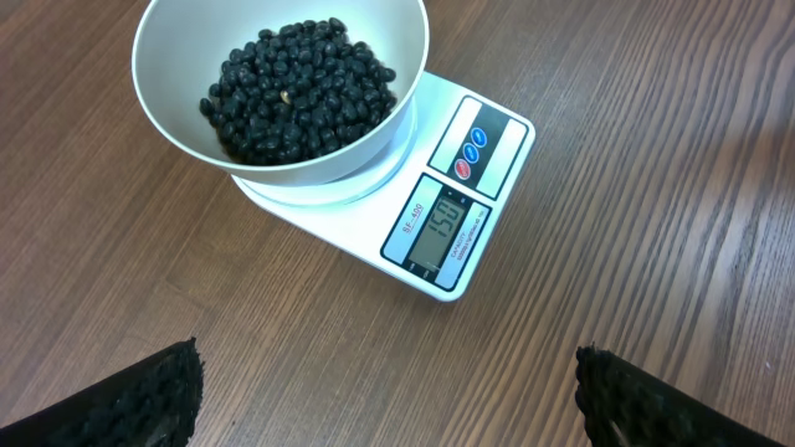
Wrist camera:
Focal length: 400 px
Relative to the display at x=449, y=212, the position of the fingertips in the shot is lower.
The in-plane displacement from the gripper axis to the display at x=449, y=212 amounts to 4 cm to the right and 4 cm down.
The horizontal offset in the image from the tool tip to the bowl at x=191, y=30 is 13 cm to the left.
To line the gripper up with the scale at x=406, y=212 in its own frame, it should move 1 cm to the right and 4 cm down.
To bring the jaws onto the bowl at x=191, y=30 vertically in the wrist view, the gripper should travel 7 cm up.
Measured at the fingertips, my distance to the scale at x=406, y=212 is 19 cm.
